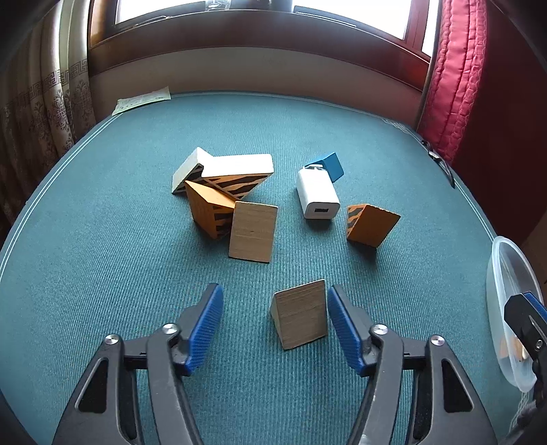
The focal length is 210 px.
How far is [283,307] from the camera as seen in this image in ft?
0.347

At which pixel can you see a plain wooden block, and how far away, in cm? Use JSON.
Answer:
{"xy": [253, 233], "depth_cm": 14.3}

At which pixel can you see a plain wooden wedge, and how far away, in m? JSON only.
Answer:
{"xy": [301, 315], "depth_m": 0.109}

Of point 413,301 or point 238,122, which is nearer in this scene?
point 413,301

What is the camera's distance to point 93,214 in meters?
0.150

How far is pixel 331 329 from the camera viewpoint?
120mm

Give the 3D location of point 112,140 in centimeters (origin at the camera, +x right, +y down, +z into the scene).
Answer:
(-25.8, -14.6, 24.0)

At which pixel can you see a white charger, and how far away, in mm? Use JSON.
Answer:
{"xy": [318, 197], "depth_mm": 165}

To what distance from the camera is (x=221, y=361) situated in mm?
101

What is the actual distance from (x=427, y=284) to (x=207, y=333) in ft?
0.578

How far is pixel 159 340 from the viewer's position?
6.5 centimetres

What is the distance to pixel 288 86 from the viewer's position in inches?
17.69

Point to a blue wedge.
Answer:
(328, 166)

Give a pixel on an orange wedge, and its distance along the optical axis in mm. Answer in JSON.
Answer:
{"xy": [371, 224], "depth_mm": 149}

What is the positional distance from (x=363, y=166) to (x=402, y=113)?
45.1cm

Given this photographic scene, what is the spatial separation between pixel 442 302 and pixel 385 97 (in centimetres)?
57.6

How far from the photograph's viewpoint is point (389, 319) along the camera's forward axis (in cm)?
12.6

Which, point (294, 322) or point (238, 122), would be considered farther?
point (238, 122)

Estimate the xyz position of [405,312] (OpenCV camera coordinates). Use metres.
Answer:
(0.101, 0.061, 0.129)

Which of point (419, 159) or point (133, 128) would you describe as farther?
point (419, 159)

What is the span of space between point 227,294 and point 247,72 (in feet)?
1.743

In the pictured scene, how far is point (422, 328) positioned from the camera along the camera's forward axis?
0.120 meters
